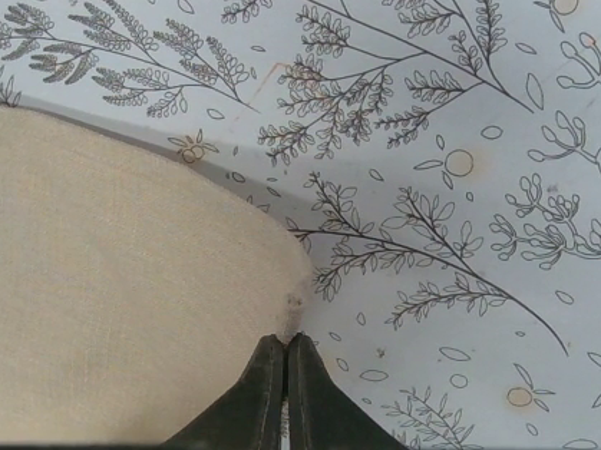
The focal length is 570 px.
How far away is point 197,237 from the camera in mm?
212

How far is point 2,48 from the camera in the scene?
21.8cm

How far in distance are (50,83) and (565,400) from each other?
22.5 centimetres

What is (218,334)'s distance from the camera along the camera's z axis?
0.730ft

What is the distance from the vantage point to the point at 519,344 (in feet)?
0.652

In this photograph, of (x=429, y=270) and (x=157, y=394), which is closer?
(x=429, y=270)

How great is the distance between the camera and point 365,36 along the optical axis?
187 mm

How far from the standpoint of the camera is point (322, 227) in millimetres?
205

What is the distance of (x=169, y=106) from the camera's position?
0.681ft

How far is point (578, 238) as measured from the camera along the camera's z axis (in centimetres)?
18.6

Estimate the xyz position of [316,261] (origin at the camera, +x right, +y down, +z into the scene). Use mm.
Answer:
(6, 14, 209)

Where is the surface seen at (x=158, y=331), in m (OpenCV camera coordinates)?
(-0.059, 0.044, 0.229)

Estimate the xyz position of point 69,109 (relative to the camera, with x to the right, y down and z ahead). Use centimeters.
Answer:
(-8.8, -4.4, 21.7)

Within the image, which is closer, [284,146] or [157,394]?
[284,146]

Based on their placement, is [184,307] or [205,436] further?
[184,307]

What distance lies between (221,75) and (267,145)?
0.029 metres

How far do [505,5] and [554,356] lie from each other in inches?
4.64

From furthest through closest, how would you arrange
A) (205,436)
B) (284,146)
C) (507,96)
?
1. (284,146)
2. (507,96)
3. (205,436)

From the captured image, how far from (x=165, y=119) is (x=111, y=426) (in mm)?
142

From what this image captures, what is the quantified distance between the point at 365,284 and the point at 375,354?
0.029 meters

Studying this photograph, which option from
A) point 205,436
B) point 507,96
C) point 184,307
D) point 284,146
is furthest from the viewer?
point 184,307

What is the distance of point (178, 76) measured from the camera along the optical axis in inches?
8.04

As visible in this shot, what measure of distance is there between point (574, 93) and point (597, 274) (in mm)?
59
